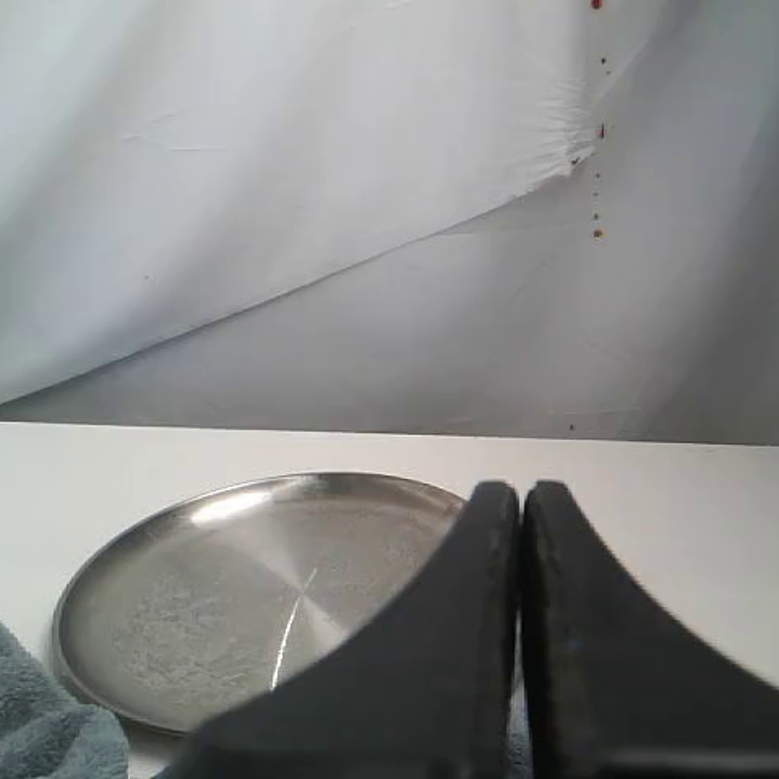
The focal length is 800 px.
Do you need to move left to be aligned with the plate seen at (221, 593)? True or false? True.
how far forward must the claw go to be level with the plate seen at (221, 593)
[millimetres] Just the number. 309
